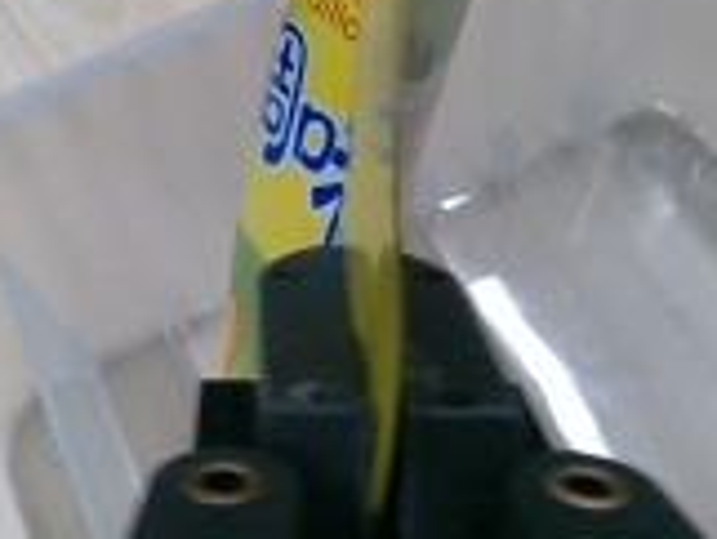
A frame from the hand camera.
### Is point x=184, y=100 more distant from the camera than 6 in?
yes

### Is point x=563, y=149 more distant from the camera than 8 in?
yes

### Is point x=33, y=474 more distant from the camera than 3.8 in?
yes

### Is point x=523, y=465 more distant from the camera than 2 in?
yes

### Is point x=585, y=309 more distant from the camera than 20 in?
no

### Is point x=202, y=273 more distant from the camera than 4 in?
yes

